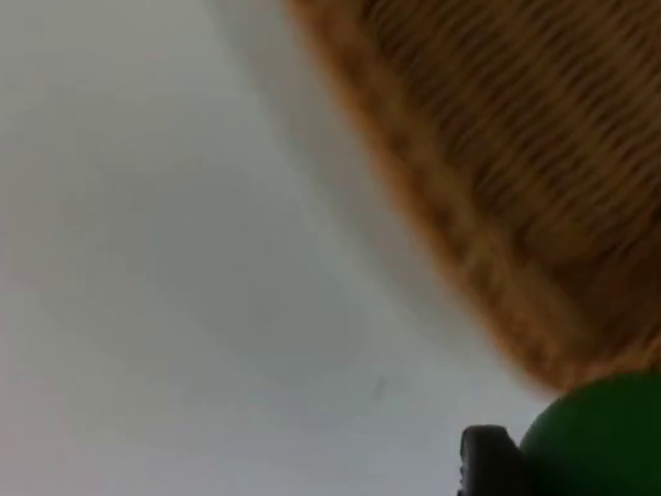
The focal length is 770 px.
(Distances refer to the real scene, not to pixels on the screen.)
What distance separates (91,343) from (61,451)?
0.040 m

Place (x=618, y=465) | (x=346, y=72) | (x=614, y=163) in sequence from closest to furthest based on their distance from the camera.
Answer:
(x=618, y=465) → (x=346, y=72) → (x=614, y=163)

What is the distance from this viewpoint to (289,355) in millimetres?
288

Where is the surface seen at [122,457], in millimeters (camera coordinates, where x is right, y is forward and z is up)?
(-75, 283, -76)

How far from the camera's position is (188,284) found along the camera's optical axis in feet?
0.952

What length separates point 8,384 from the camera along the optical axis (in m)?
0.286

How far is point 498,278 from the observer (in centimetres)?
23.1

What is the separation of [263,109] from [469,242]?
4.20 inches

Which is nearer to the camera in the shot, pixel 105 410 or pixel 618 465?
pixel 618 465

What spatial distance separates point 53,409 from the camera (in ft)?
0.935

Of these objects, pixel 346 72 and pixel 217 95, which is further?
pixel 217 95

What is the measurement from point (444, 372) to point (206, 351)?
8.9 centimetres

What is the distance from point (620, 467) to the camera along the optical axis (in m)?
0.100

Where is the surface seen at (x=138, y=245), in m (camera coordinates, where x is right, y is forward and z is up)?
(-0.072, 0.291, 0.001)

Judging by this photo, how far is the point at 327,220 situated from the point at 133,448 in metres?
0.110

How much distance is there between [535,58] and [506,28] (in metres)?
0.015

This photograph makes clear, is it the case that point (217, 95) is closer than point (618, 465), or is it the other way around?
point (618, 465)

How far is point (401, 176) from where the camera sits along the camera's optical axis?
238mm

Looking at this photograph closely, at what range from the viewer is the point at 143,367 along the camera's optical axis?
287mm

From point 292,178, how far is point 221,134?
0.031 m

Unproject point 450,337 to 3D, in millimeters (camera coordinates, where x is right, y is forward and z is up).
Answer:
(45, 289, -34)

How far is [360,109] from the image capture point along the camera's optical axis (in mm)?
239

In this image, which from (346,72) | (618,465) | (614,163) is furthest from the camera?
(614,163)
